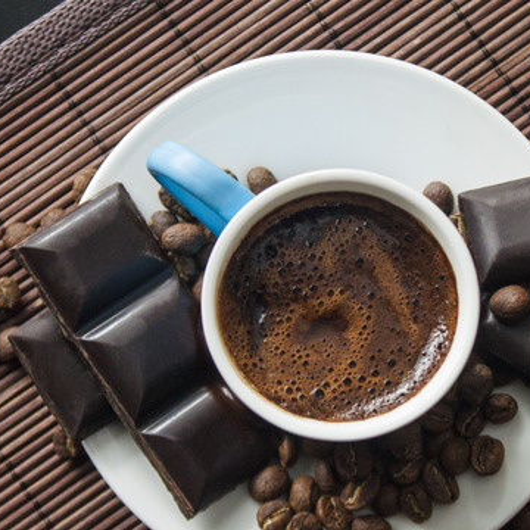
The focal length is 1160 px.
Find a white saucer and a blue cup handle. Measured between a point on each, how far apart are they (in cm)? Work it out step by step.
White saucer: pixel (371, 140), depth ≈ 31.9 cm
Blue cup handle: pixel (198, 184), depth ≈ 29.0 cm
Offset across the image ≈ 4.9 cm
Depth offset = 31.9 - 29.0 = 2.9 cm
Straight-line distance = sqrt(offset across the image^2 + depth offset^2) = sqrt(4.9^2 + 2.9^2) = 5.7 cm
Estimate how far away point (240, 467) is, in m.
0.32
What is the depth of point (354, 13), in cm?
38.1
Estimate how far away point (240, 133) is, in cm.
32.0
